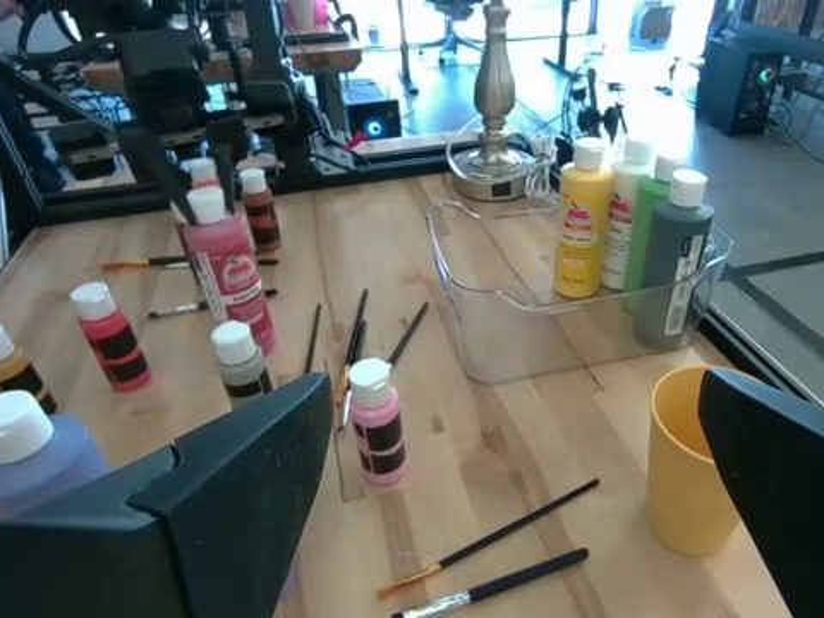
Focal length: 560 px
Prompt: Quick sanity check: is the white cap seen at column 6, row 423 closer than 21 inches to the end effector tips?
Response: Yes.

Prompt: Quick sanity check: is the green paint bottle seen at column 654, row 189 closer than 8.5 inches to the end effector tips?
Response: No.

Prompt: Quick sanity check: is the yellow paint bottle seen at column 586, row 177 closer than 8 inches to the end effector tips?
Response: No.

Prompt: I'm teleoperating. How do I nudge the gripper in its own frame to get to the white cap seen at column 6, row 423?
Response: Left by 8.7 inches, down by 3.2 inches and forward by 4.6 inches.

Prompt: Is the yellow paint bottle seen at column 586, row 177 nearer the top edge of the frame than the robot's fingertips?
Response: Yes.

